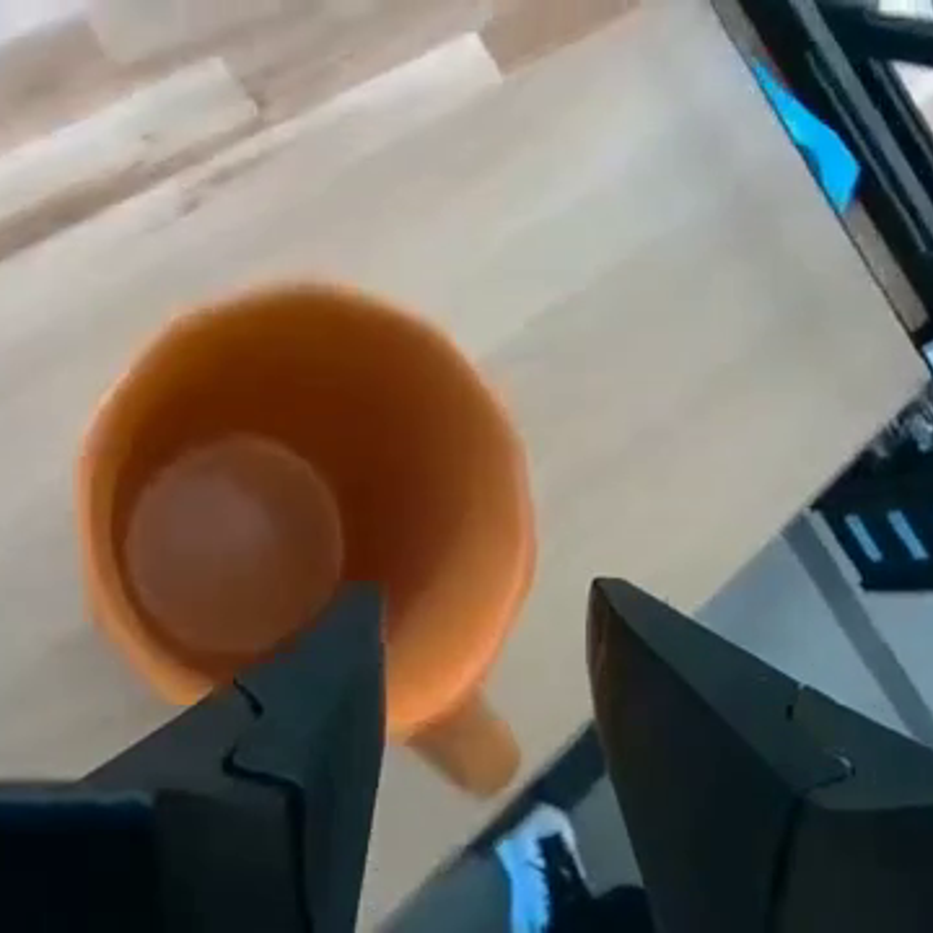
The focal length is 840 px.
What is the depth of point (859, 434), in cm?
36.1
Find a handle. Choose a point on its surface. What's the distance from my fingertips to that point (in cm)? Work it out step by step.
Where the fingertips would meet: at (503, 619), depth: about 11.0 cm
Handle: at (467, 742), depth: about 27.2 cm
Ahead = object depth - fingertip depth = 27.2 - 11.0 = 16.2 cm
Right of the fingertips: about 0.4 cm
Down from the fingertips: about 6.9 cm
Straight-line distance = sqrt(ahead^2 + right^2 + down^2) = sqrt(16.2^2 + 0.4^2 + 6.9^2) = 17.6 cm
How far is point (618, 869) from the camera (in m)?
1.333
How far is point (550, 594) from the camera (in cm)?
29.6
